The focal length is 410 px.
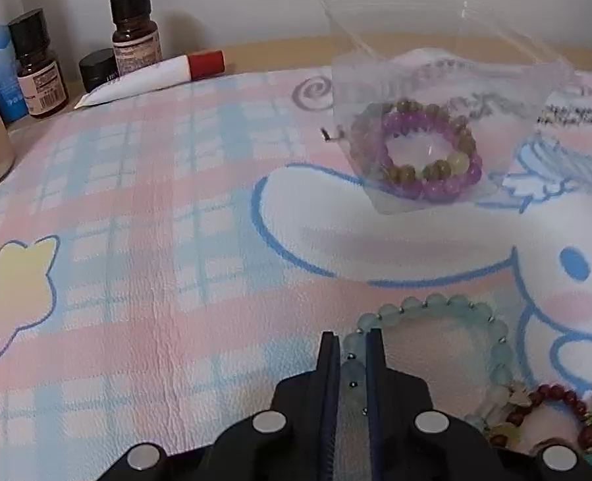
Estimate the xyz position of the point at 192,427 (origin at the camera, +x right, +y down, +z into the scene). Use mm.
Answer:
(-35, 59, 118)

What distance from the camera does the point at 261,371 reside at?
0.428 feet

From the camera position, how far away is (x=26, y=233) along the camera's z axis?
0.177m

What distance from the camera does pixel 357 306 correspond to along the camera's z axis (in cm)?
14.7

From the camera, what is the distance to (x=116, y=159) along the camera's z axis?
0.692 feet

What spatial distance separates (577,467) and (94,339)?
155mm

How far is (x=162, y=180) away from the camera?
19.7cm

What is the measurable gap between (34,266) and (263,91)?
175 millimetres

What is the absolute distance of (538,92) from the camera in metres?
0.142

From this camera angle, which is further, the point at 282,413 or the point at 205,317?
the point at 205,317

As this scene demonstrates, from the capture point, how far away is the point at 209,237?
6.71 inches

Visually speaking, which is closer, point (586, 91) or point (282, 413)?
point (282, 413)

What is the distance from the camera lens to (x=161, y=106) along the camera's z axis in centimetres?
24.8

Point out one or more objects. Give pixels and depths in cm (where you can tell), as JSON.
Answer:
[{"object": "clear plastic box", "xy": [429, 95]}, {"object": "tube", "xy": [153, 76], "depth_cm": 26.2}, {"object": "pale green bead bracelet", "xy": [446, 307]}]

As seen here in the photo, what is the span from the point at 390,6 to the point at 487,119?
0.265 feet

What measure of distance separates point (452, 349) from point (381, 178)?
8.6cm

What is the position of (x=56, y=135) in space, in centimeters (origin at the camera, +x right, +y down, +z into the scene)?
(-16.6, -7.0, 23.5)

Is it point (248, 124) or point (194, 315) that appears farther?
point (248, 124)
